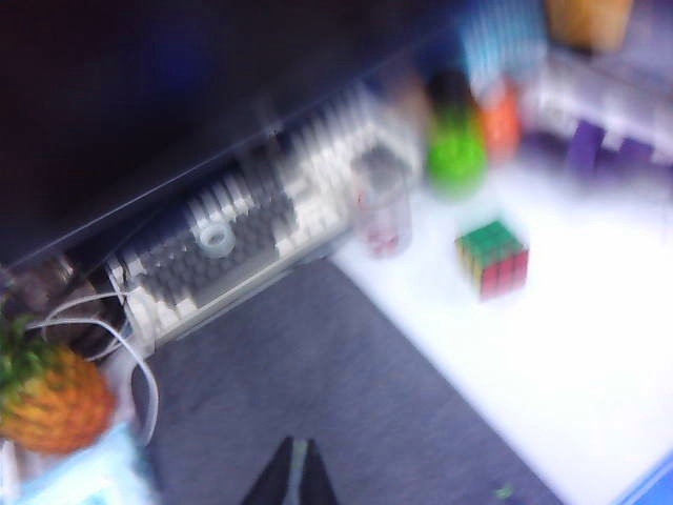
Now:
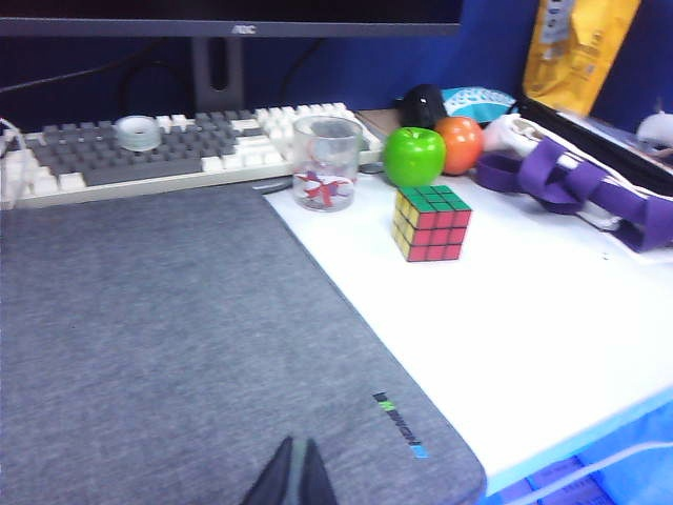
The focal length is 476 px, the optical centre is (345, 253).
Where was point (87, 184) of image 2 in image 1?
[199, 306]
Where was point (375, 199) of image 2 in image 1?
[433, 225]
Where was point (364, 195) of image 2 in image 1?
[420, 225]
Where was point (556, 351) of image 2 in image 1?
[632, 375]
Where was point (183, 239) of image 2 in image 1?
[293, 344]
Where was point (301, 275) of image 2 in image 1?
[398, 358]
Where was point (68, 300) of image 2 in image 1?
[238, 438]
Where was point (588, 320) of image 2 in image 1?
[657, 328]
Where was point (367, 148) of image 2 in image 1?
[410, 173]
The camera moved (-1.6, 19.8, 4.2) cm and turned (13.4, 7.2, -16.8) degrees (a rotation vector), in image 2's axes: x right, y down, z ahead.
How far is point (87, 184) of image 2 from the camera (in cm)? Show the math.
In image 1: (199, 306)
Lens distortion: small
Corrected for the turn = (199, 306) rotated by (-13.4, -7.2, 16.8) degrees = (95, 369)
Disparity in y = 369 - 184 = 185 px
Pixels from centre = 369 - 253 = 116 px
Depth = (focal length × move down - pixels from centre × move ahead) / disparity = (476 × 19.8 - 116 × 4.2) / 185 = (9424.8 - 487.2) / 185 = 8937.6 / 185 = 48.3 cm
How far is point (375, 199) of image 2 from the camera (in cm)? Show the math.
In image 1: (433, 225)
Lens distortion: small
Corrected for the turn = (433, 225) rotated by (-13.4, -7.2, 16.8) degrees = (362, 354)
Disparity in y = 354 - 199 = 155 px
Pixels from centre = 354 - 253 = 101 px
Depth = (focal length × move down - pixels from centre × move ahead) / disparity = (476 × 19.8 - 101 × 4.2) / 155 = (9424.8 - 424.2) / 155 = 9000.6 / 155 = 58.1 cm
